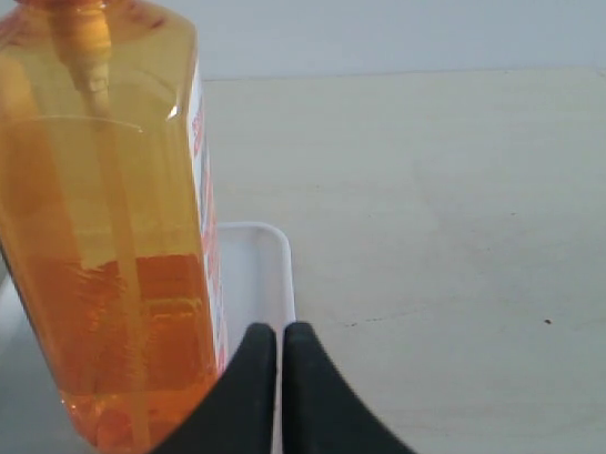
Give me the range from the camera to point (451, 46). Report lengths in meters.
0.646 m

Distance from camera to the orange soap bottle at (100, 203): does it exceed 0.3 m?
no

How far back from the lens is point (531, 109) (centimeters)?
58.8 cm

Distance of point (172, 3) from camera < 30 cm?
no

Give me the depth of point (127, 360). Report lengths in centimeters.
23.1 cm

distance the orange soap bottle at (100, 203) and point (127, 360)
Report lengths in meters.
0.079 m

